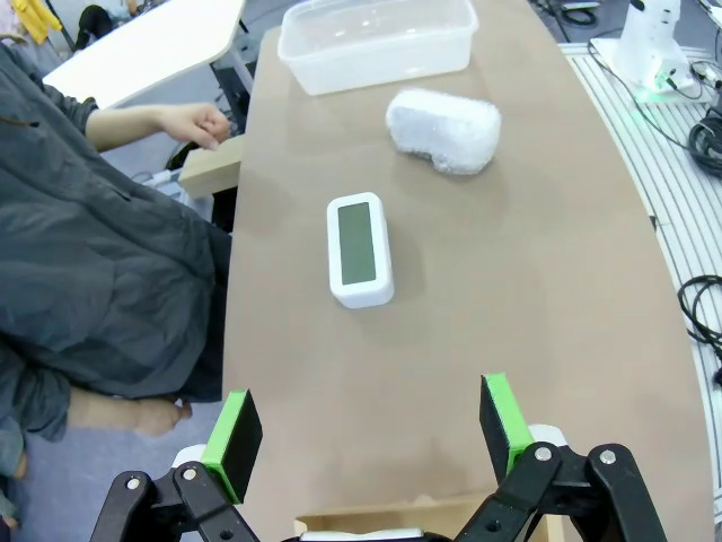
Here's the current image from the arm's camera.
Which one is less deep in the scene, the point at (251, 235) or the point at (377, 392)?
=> The point at (377, 392)
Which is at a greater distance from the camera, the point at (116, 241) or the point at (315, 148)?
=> The point at (315, 148)
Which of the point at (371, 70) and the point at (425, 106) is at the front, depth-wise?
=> The point at (425, 106)
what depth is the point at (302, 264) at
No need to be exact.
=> 54 cm
